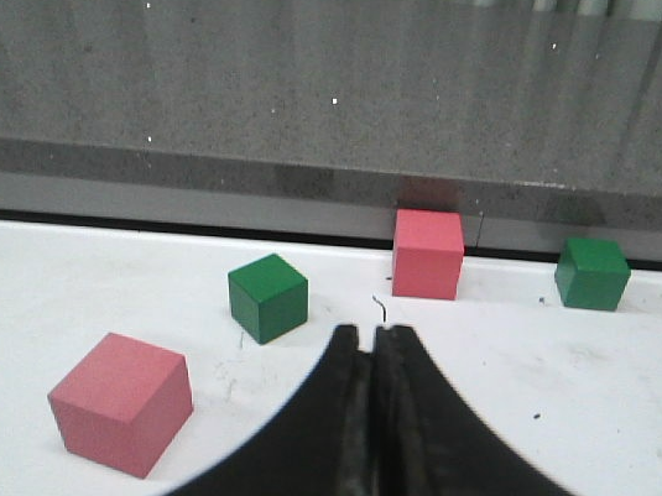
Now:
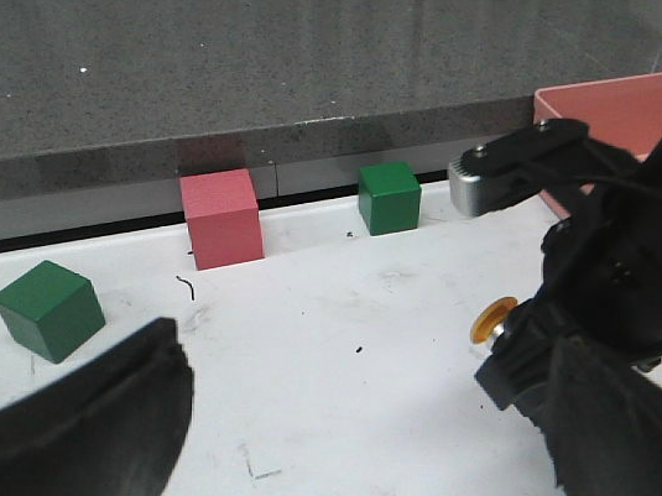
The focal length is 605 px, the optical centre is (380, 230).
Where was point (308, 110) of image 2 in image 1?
[529, 172]
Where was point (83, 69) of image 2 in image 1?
[334, 101]
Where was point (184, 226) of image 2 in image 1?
[389, 254]
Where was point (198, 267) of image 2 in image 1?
[393, 293]
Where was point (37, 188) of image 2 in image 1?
[279, 192]
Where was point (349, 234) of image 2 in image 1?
[541, 299]
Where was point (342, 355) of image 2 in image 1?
[518, 416]
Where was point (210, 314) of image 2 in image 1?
hidden
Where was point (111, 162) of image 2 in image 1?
[345, 183]
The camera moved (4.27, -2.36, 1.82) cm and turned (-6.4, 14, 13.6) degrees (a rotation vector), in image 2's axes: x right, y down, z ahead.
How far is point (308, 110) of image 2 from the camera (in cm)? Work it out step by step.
Match in image 1: (529, 172)
Lens distortion: small
Without the rotation = (529, 172) rotated by (6.4, -14, -13.6) degrees = (355, 90)
Disparity in x = 355 - 308 = 47 px
Pixels from centre = 355 - 380 = -25 px
Depth = (focal length * move right - pixels from centre * move ahead) / disparity = (605 * 4.27 - (-25) * 1.82) / 47 = (2583.35 - (-45.5)) / 47 = 2628.85 / 47 = 55.9 cm
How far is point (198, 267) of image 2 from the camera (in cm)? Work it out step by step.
Match in image 1: (393, 293)
Lens distortion: small
Without the rotation = (393, 293) rotated by (6.4, -14, -13.6) degrees = (251, 239)
Disparity in x = 251 - 198 = 53 px
Pixels from centre = 251 - 380 = -129 px
Depth = (focal length * move right - pixels from centre * move ahead) / disparity = (605 * 4.27 - (-129) * 1.82) / 53 = (2583.35 - (-234.78)) / 53 = 2818.13 / 53 = 53.2 cm
